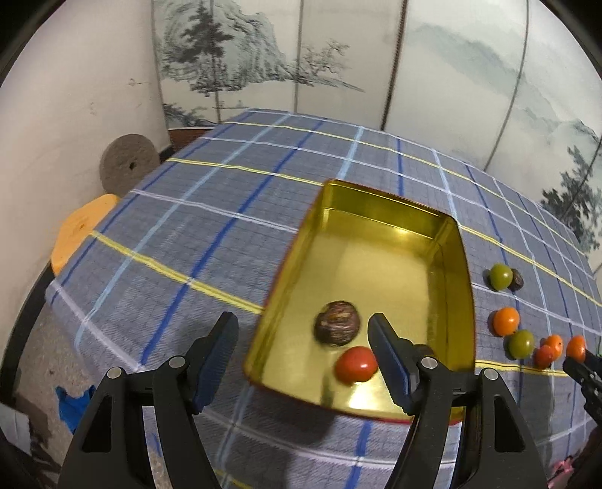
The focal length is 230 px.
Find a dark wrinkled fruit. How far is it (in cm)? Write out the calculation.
Position in the image: (337, 323)
Endpoints: (316, 319), (359, 326)
Span in pixels = sqrt((359 - 316)^2 + (326 - 319)^2) = 44 px
True span: about 3.7 cm
Distance = focal length * true span / span in pixels = 230 * 3.7 / 44 = 19.3 cm
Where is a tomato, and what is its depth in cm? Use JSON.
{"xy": [356, 365], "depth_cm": 15.7}
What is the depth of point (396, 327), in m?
0.20
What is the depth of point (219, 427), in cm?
13.9
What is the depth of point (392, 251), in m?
0.26
